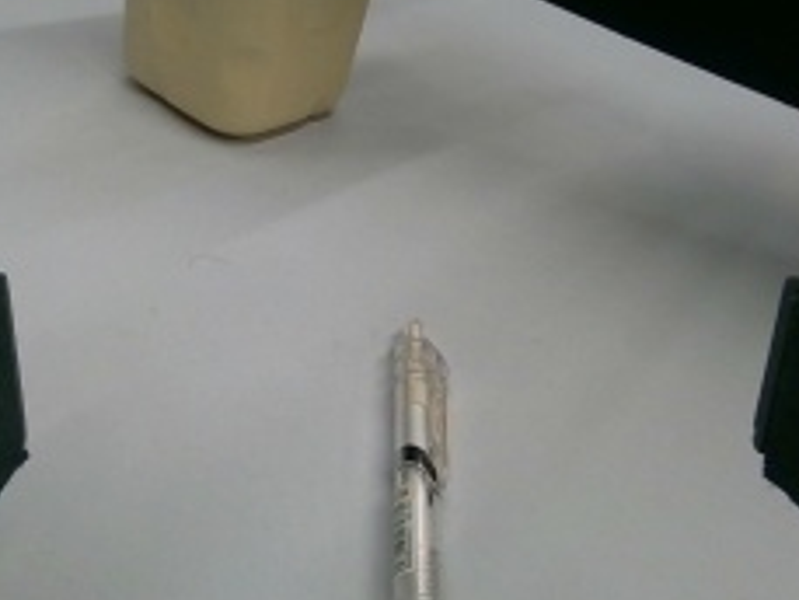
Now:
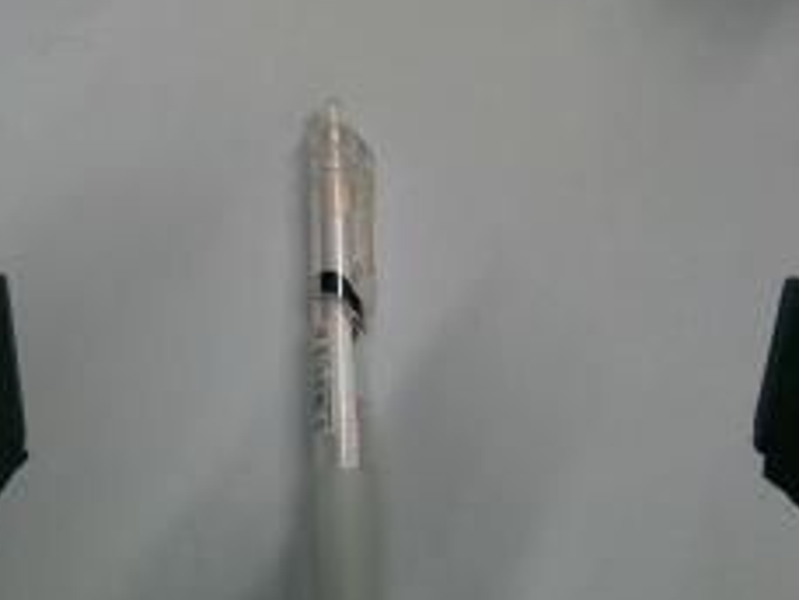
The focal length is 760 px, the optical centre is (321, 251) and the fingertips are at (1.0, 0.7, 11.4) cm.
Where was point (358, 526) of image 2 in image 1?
out of view
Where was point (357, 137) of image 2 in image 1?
[436, 351]
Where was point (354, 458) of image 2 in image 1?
[429, 594]
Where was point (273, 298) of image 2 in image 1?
[360, 466]
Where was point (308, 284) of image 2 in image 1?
[391, 458]
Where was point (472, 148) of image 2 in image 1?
[531, 374]
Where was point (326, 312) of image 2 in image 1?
[406, 477]
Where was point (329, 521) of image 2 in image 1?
out of view
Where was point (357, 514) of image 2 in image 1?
out of view
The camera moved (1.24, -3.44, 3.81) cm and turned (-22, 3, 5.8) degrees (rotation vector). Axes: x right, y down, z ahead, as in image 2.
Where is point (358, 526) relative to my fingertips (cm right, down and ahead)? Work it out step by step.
Same point in image 1: out of view, so can't triangulate
Depth ≈ 14.3 cm
Right of the camera = (x − centre x) × depth / focal length = (358 − 321) × 14.3 / 760 = 0.7 cm
Down from the camera = (y − centre y) × depth / focal length = (526 − 251) × 14.3 / 760 = 5.2 cm
From the fingertips = (right, down, depth) − fingertips = (0.7, 5.2, 14.3) − (1.0, 0.7, 11.4) = (-0.3, 4.5, 2.9) cm
Would the fingertips close on that exact spot? no
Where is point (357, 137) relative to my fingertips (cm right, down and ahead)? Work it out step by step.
Same point in image 1: (436, 351)
Lens distortion: small
Without the rotation = (436, 351) rotated by (22, -3, -5.8) degrees = (392, 45)
Parallax in y = 45 − 137 = -92 px
Pixels from centre = 45 − 251 = -206 px
Depth = (focal length × move down − pixels from centre × move ahead) / parallax = (760 × (-3.44) − (-206) × 3.81) / (-92) = (-2614.4 − (-784.86)) / (-92) = -1829.54 / (-92) = 19.9 cm
Right of the camera = (x − centre x) × depth / focal length = (357 − 321) × 19.9 / 760 = 0.9 cm
Down from the camera = (y − centre y) × depth / focal length = (137 − 251) × 19.9 / 760 = -3.0 cm
From the fingertips = (right, down, depth) − fingertips = (0.9, -3.0, 19.9) − (1.0, 0.7, 11.4) = (-0.1, -3.7, 8.5) cm
Would the fingertips close on that exact spot? no
